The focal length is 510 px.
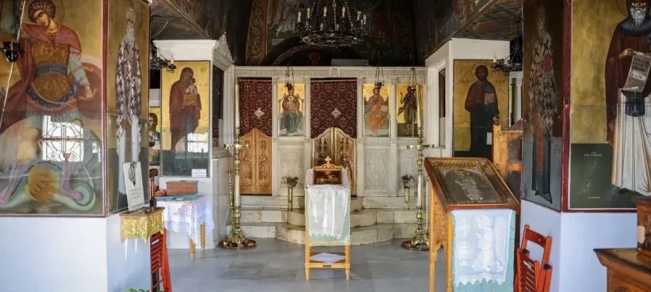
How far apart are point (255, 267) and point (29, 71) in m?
3.57

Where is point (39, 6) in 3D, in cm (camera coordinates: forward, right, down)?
(386, -218, -106)

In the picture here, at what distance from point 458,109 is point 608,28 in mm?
3588

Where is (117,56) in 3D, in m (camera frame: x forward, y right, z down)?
(4.11, -1.68, -0.72)

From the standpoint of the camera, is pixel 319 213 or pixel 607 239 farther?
pixel 319 213

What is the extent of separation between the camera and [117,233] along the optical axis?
4.08 metres

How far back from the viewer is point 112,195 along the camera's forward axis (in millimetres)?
4008

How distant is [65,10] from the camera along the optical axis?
3.87m

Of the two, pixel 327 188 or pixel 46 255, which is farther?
pixel 327 188

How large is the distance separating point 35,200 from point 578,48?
165 inches

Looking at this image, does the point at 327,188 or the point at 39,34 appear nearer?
the point at 39,34

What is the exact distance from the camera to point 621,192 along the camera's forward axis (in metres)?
3.67

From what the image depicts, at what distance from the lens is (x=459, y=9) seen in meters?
6.50

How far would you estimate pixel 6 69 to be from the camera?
387cm

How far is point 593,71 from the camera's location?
12.0 feet

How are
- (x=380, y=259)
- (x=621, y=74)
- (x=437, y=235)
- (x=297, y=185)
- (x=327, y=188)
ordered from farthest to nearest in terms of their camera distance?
1. (x=297, y=185)
2. (x=380, y=259)
3. (x=327, y=188)
4. (x=437, y=235)
5. (x=621, y=74)

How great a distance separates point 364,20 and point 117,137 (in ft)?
11.4

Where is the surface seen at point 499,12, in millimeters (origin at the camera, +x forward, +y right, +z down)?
(5504, 1889, -1442)

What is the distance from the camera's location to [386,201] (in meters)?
9.25

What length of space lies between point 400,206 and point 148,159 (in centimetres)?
544

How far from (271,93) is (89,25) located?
563 cm

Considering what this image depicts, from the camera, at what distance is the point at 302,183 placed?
373 inches

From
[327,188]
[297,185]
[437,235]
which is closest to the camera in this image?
[437,235]
